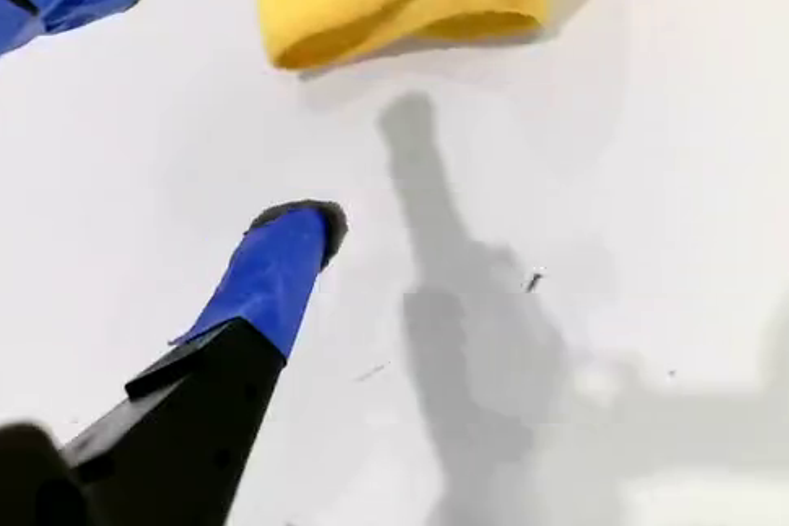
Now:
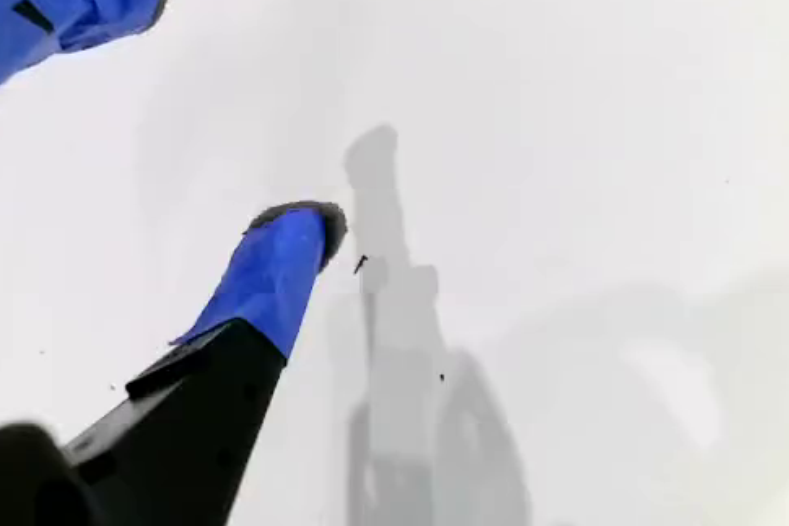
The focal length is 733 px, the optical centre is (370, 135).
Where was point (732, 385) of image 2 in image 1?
out of view
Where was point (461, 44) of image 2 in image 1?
[595, 75]
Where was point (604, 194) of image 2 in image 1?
out of view
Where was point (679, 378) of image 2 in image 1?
out of view
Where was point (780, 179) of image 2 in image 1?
out of view
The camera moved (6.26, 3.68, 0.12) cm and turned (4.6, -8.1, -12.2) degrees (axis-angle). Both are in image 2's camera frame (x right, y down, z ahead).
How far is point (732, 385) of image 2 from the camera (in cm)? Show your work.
Match in image 1: out of view, so can't triangulate
Depth by eye ≈ 12.1 cm
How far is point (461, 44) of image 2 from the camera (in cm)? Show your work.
Match in image 1: (595, 75)
Lens distortion: small
Corrected for the turn = (595, 75) rotated by (-4.6, 8.1, 12.2) degrees = (715, 195)
Parallax in x = 715 - 461 = 254 px
Pixels from centre = 715 - 370 = 345 px
Depth = (focal length × move right - pixels from centre × move ahead) / parallax = (733 × 6.26 - 345 × 0.12) / 254 = (4588.58 - 41.4) / 254 = 4547.18 / 254 = 17.9 cm
